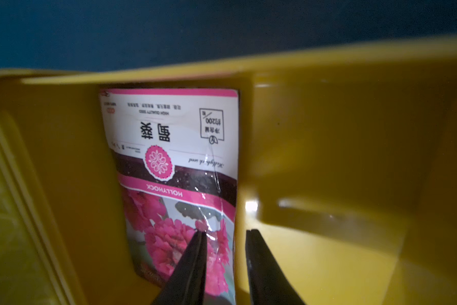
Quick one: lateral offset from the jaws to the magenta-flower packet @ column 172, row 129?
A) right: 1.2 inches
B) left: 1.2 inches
B
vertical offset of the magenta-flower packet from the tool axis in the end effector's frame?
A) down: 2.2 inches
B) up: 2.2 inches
B
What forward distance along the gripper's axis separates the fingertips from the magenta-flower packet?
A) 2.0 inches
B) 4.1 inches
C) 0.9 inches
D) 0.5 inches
C
